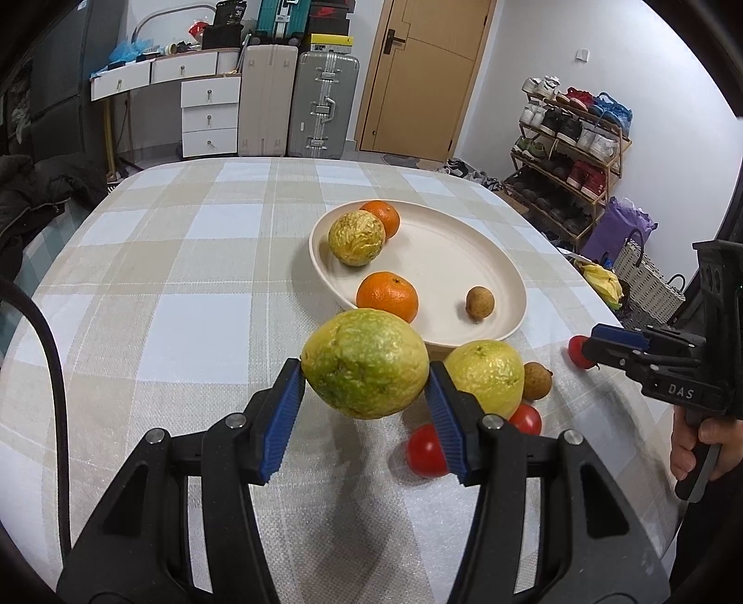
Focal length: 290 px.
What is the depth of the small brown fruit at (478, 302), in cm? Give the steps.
Actual size ≈ 2.9 cm
Edge pixels: (469, 289), (488, 316)
Size in pixels = √((488 − 469)² + (316 − 289)²) = 33 px
Distance = focal length × actual size ÷ size in pixels = 290 × 2.9 ÷ 33 = 25.5 cm
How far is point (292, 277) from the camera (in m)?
0.255
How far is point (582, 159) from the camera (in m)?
1.285
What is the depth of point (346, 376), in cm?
10.9
